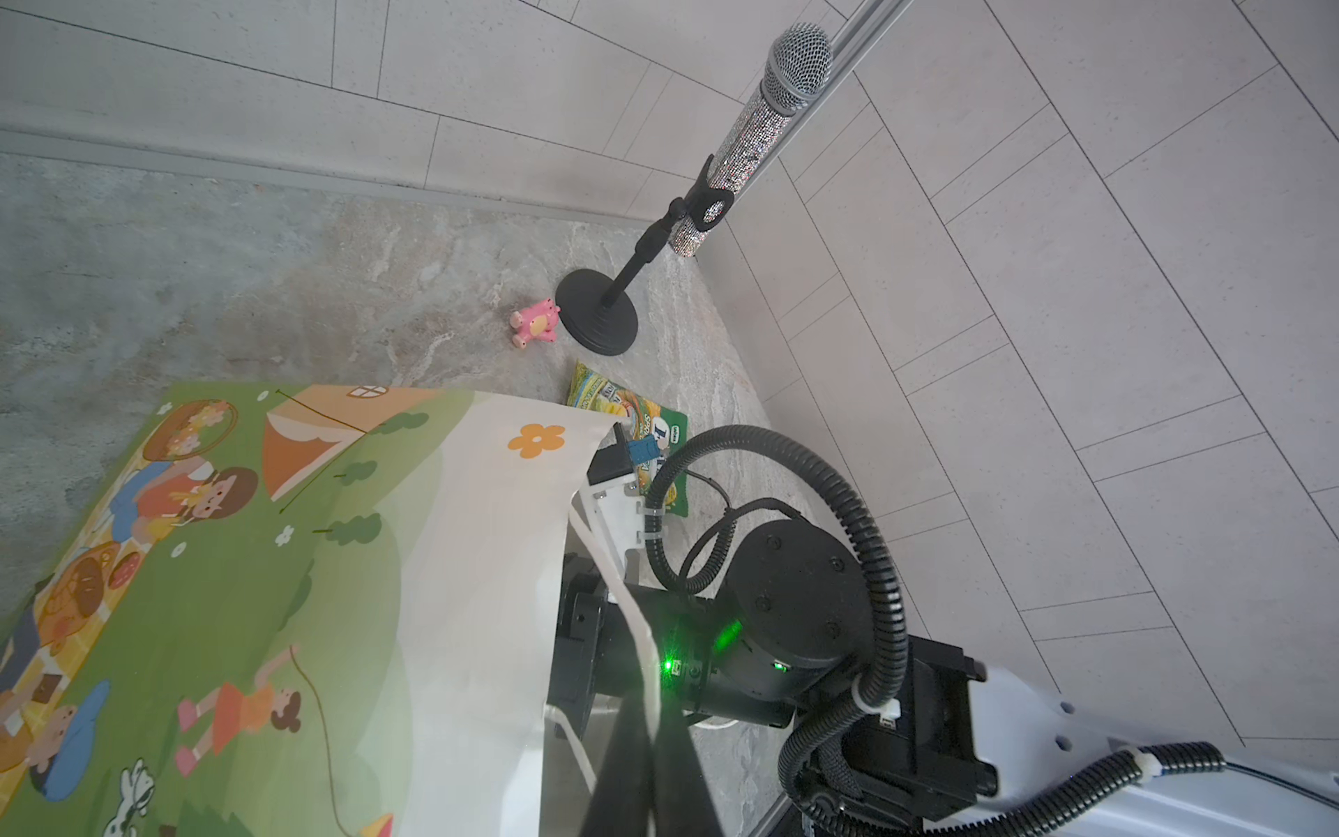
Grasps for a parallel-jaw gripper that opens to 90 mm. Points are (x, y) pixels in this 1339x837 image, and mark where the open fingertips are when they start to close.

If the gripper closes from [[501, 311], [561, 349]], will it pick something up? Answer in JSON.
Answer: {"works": true}

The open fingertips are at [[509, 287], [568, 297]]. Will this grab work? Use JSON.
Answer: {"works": false, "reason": "misses"}

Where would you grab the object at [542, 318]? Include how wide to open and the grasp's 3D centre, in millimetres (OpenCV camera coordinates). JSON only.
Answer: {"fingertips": [[500, 324], [561, 329]], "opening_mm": 75, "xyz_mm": [-131, -125, 529]}

